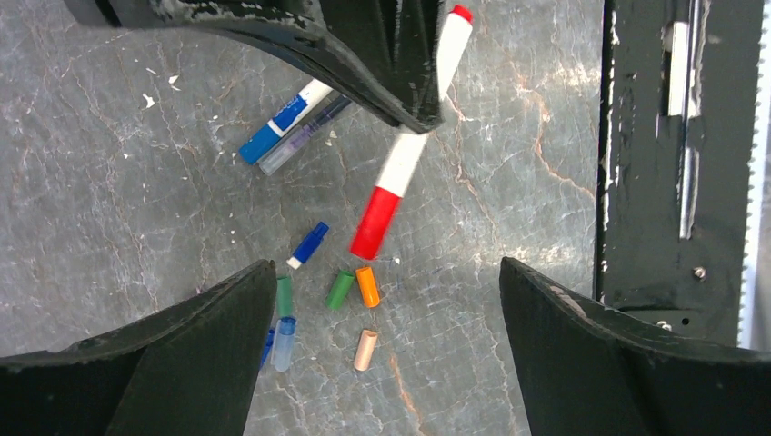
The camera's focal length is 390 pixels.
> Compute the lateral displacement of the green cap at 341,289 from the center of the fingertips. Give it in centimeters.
It's 3.7 centimetres left.
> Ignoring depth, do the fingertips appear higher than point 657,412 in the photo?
Yes.
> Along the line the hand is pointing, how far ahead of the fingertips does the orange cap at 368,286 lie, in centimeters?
7.5 centimetres or so.
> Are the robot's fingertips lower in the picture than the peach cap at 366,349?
No.
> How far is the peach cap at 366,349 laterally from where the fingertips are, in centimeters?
1.7 centimetres left, approximately.
